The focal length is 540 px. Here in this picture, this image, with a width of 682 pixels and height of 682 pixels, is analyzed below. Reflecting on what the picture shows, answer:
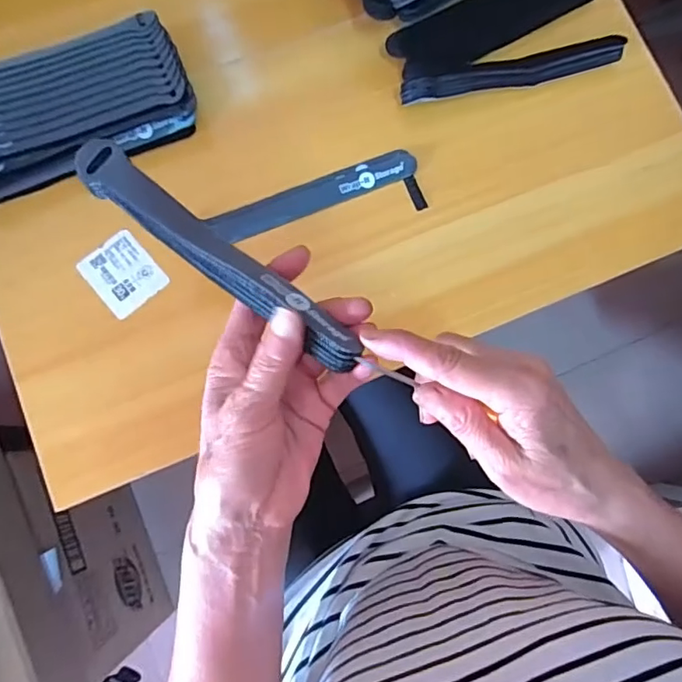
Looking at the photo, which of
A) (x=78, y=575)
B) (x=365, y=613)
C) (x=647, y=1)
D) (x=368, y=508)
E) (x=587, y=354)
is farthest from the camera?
(x=647, y=1)

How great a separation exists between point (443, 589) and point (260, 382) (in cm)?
17.9

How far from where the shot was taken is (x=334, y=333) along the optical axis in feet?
0.88

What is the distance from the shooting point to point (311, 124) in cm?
47.2

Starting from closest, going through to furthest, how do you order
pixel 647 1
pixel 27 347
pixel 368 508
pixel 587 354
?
pixel 27 347, pixel 368 508, pixel 587 354, pixel 647 1

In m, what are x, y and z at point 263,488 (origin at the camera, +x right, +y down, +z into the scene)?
(-0.037, 0.071, 0.266)

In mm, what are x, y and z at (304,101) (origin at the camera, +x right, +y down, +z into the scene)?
(-31, -210, 477)

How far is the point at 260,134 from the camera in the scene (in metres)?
0.47

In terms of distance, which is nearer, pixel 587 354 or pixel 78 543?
pixel 78 543

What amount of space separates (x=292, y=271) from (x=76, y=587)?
569 millimetres

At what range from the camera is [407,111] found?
0.46m

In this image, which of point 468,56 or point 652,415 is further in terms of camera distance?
point 652,415

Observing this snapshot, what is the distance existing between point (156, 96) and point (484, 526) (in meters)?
0.42

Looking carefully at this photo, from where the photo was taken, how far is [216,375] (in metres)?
0.28

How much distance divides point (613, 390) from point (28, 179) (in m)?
0.88

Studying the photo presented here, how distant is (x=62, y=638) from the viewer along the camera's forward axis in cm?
59.8

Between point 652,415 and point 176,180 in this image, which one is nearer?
point 176,180

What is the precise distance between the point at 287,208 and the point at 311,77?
4.98 inches

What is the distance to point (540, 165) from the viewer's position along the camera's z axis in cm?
45.6

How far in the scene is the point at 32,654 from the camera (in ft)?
1.77

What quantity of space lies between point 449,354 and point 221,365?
116 millimetres

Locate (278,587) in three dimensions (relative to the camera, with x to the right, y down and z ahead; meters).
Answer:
(-0.033, 0.132, 0.294)

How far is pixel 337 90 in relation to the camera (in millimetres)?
475
